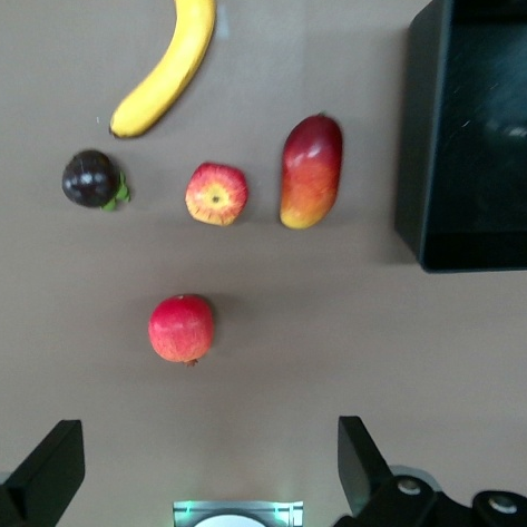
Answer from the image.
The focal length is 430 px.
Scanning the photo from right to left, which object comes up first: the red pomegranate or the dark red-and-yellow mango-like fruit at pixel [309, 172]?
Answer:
the dark red-and-yellow mango-like fruit
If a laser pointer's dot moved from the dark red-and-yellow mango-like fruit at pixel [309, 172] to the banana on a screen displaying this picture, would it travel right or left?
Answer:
left
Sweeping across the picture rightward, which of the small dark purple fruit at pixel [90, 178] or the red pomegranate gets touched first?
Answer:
the small dark purple fruit
